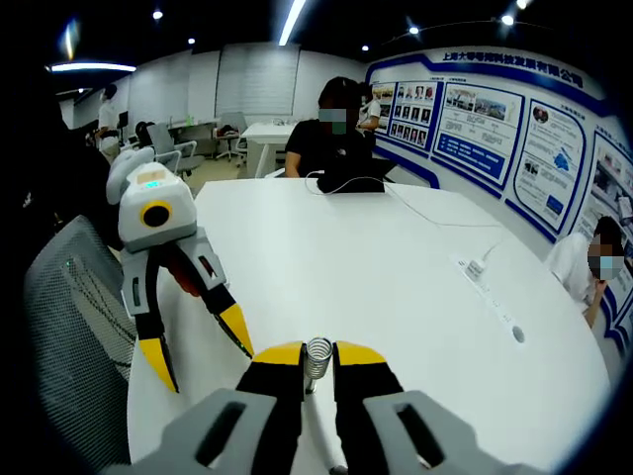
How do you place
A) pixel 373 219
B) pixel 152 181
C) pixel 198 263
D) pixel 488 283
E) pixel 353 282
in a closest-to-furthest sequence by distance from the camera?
pixel 152 181
pixel 198 263
pixel 353 282
pixel 488 283
pixel 373 219

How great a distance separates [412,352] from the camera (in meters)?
0.217

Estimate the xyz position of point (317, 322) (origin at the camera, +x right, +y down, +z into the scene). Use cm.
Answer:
(-0.3, 9.6, 24.7)

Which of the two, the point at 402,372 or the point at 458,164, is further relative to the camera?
the point at 458,164

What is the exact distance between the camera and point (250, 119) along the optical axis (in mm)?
3530

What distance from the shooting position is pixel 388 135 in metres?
3.213

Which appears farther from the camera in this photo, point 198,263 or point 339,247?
point 339,247

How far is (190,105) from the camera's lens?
2.924 metres

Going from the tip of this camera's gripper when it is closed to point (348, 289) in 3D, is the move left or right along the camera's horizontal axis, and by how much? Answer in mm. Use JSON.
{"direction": "right", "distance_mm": 38}

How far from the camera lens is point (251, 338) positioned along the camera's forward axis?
0.703 feet

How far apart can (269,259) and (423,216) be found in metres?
0.465

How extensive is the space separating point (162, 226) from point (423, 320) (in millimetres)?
328

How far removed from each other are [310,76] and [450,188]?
350.7cm

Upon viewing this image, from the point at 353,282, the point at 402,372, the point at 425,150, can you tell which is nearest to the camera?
the point at 402,372

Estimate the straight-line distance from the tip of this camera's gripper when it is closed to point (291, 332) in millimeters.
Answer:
119

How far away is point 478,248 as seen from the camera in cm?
45.5

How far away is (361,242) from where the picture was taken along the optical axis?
0.402 meters

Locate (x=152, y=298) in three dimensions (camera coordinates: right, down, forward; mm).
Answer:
(-137, 44, 126)

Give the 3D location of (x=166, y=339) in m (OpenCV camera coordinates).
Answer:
(-0.186, 0.115, 0.183)

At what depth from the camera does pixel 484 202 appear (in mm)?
1688

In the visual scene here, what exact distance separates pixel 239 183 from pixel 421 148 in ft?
9.230

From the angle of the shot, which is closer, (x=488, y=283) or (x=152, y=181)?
(x=152, y=181)

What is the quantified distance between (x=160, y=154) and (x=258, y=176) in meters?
1.087

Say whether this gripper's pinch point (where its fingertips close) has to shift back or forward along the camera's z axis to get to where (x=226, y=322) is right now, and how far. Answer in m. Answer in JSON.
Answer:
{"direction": "forward", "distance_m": 0.028}

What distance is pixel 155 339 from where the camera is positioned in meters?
0.107

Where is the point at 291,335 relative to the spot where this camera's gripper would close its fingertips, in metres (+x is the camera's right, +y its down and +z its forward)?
(-0.038, 0.045, 0.101)

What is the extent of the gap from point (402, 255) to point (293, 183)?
1.346 feet
